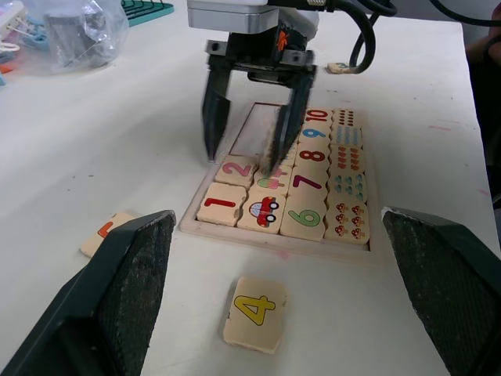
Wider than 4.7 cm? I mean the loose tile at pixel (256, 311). No
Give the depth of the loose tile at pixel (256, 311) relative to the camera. Roughly 15.5 cm
